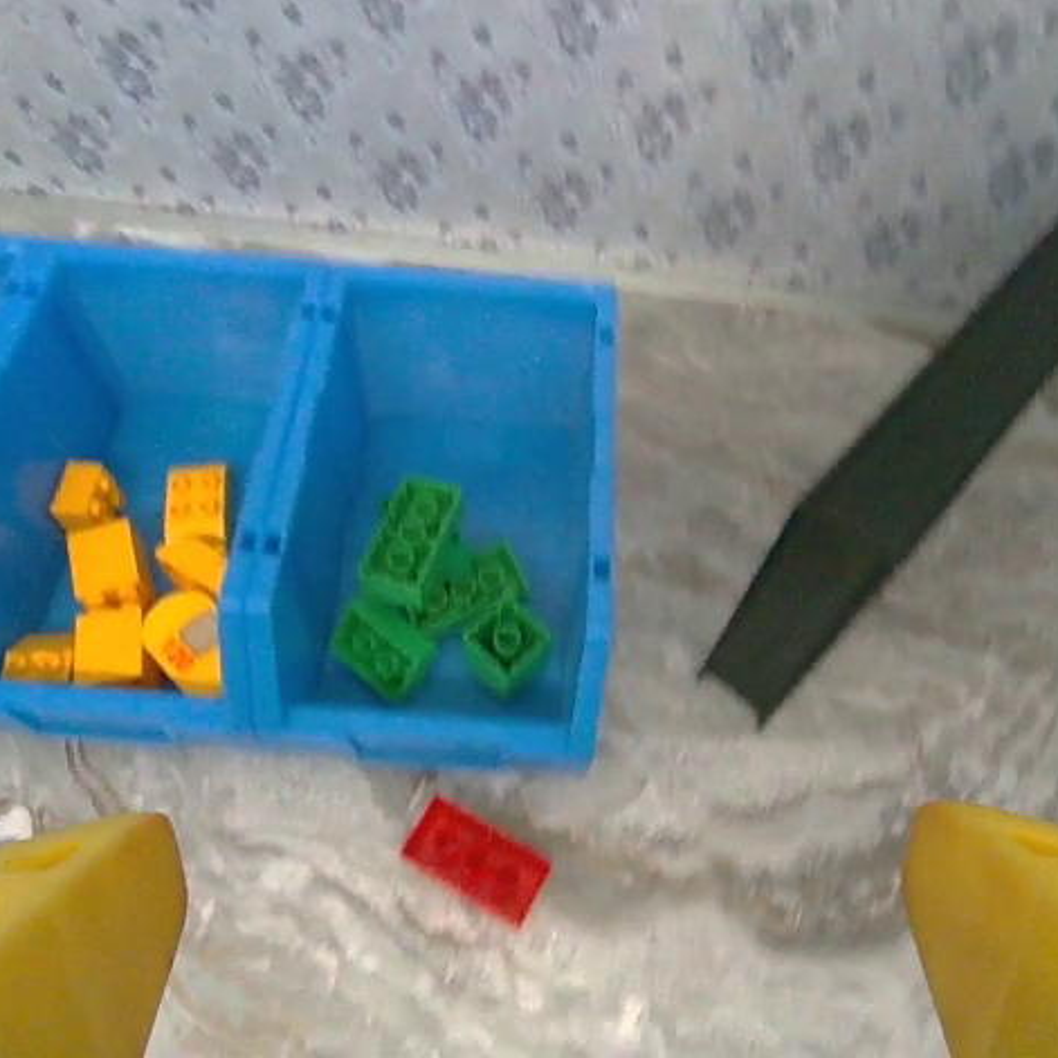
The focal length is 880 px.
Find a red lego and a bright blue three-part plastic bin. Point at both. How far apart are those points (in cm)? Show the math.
Red lego: pixel (454, 845), depth: about 40.4 cm
Bright blue three-part plastic bin: pixel (16, 356), depth: about 42.7 cm
Difference across the image: about 31.7 cm
Depth difference = 42.7 - 40.4 = 2.3 cm
Total distance = sqrt(difference across the image^2 + depth difference^2) = sqrt(31.7^2 + 2.3^2) = 31.8 cm
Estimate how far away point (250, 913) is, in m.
0.402
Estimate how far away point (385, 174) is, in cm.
61.5
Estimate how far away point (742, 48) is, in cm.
51.3
